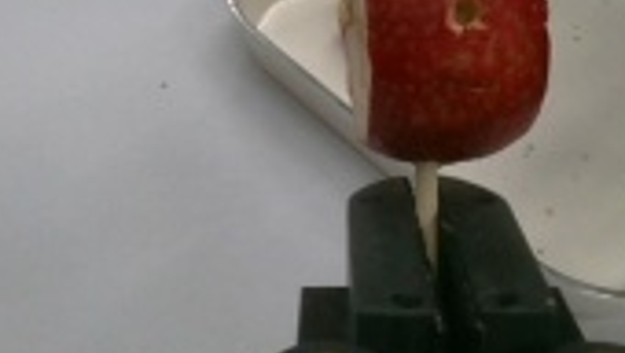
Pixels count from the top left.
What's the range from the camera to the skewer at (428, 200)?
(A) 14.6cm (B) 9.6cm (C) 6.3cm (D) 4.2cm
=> B
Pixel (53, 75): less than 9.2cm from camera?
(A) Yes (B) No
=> B
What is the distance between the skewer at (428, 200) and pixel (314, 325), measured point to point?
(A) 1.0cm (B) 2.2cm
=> B
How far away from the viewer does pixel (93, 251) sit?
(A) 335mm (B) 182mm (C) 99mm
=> B
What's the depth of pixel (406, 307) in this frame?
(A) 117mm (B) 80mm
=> B
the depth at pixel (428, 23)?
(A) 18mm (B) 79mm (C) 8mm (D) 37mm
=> B
